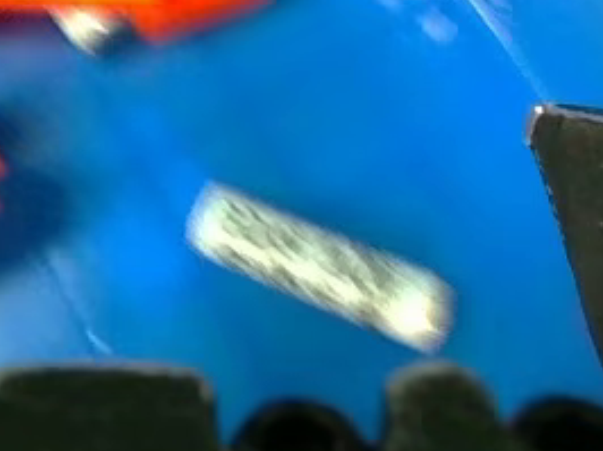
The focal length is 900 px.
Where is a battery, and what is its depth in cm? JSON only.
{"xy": [381, 293], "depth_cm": 15.6}
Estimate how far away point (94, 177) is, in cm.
17.6
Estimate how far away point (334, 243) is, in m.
0.161
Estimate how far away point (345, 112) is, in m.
0.180
